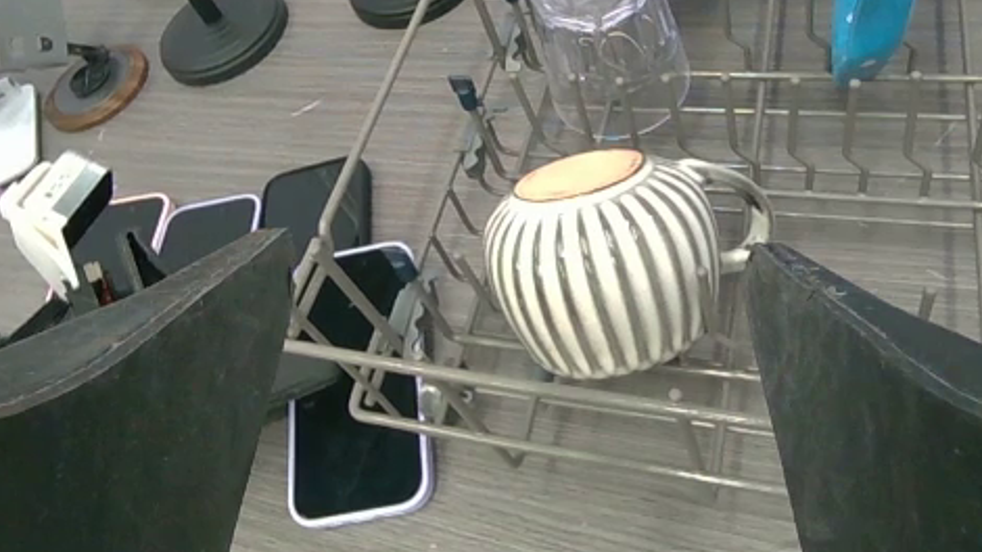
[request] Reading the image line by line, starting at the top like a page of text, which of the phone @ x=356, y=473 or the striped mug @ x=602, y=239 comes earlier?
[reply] the striped mug
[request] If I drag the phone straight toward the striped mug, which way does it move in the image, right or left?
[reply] right
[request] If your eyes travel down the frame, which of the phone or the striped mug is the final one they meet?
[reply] the phone
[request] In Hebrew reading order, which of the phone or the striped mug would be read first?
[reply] the striped mug
